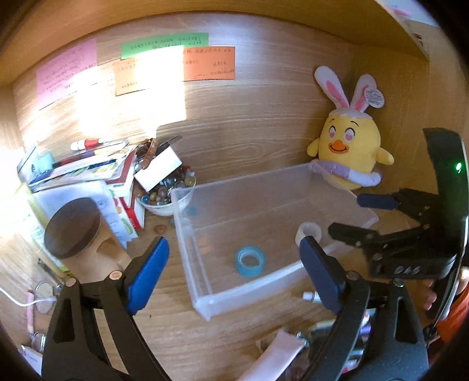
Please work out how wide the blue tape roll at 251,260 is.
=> 3.8 centimetres
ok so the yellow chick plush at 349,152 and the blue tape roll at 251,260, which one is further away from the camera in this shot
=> The yellow chick plush
